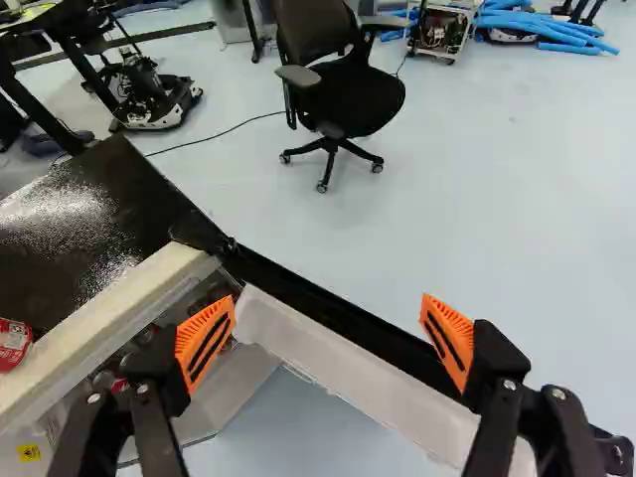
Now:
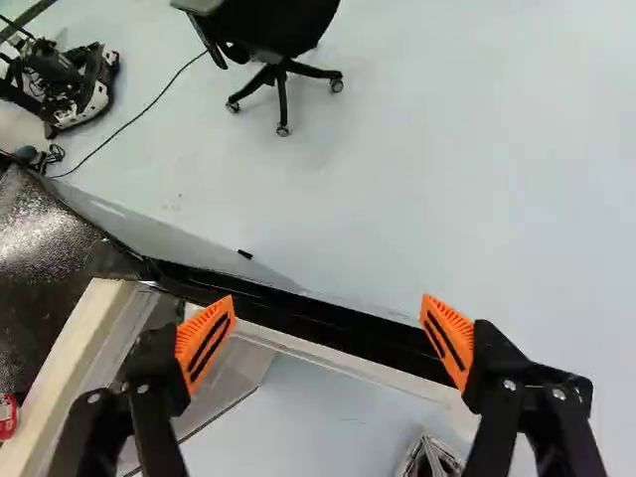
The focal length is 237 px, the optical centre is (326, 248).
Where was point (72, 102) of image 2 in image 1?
[147, 112]
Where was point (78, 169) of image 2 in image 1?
hidden
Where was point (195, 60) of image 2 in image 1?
[267, 115]
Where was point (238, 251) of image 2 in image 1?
hidden
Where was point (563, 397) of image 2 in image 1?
on the gripper
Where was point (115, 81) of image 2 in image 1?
[192, 110]
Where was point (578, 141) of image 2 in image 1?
[580, 269]
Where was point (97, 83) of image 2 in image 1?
[176, 106]
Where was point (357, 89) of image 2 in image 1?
[393, 175]
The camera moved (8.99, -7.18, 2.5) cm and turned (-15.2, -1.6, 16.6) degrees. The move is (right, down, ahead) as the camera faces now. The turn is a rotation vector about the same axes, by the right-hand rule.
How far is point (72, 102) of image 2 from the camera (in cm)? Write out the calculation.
Same point in image 1: (147, 112)
Lens distortion: too large to triangulate
Depth by eye ≈ 154.5 cm
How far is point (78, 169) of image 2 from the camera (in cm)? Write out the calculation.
Same point in image 1: hidden, so can't triangulate
Depth by eye ≈ 156.3 cm
